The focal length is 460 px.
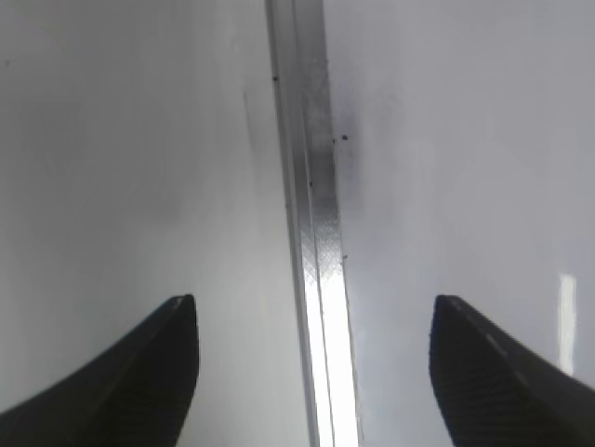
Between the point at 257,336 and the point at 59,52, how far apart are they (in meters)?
0.128

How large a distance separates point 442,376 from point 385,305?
0.074 metres

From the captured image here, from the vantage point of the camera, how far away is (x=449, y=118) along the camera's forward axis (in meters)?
0.179

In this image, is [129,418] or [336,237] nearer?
[129,418]

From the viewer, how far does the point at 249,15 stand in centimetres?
17.0

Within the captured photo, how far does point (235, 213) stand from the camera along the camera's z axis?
0.585ft

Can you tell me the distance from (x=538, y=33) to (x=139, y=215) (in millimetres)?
168

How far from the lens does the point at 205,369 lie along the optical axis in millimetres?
185

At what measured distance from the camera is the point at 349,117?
0.571ft

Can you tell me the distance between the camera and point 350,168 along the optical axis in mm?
177

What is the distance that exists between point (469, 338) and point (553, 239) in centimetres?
11.9

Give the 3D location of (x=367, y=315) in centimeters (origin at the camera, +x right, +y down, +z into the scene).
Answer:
(2.8, 4.3, 18.5)

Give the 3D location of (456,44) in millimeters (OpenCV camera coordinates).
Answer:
(60, -62, 175)

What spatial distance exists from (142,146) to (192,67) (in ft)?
0.114

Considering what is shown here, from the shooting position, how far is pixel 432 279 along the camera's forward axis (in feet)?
0.612

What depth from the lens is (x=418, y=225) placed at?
183 mm

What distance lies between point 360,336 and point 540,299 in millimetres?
78

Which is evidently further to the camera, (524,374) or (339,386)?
(339,386)

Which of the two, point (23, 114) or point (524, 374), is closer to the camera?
point (524, 374)

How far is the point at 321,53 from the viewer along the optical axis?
0.170 metres

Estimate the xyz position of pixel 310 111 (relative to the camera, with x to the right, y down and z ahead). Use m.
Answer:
(0.005, -0.037, 0.172)
